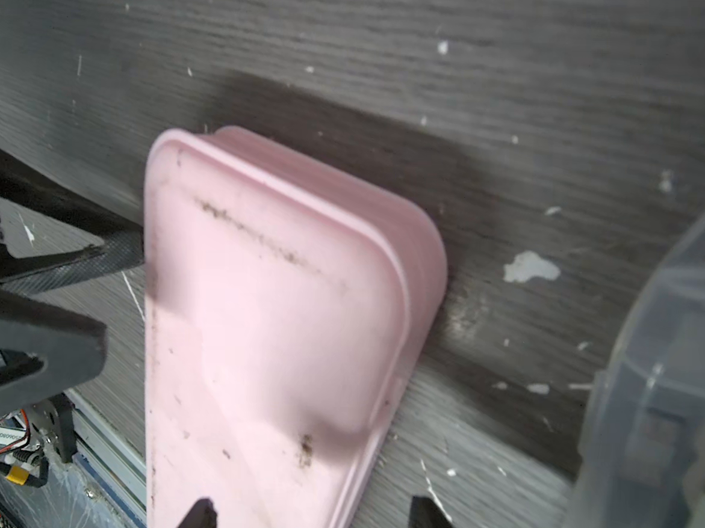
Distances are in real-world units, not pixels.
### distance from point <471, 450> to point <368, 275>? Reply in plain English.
The distance of point <471, 450> from point <368, 275> is about 6.3 cm.

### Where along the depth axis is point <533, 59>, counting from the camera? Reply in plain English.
Point <533, 59> sits 8.3 cm from the camera.

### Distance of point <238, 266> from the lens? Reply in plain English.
Looking through the camera, point <238, 266> is about 9.9 cm away.

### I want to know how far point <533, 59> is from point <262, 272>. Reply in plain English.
Measured in 3D, the distance from point <533, 59> to point <262, 272> is 6.9 cm.

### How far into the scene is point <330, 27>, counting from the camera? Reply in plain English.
Along the camera's viewing axis, point <330, 27> is 10.2 cm out.

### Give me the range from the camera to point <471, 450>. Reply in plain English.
The camera sees point <471, 450> at a depth of 11.3 cm.

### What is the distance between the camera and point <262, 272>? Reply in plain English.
As far as I can tell, point <262, 272> is 9.5 cm from the camera.

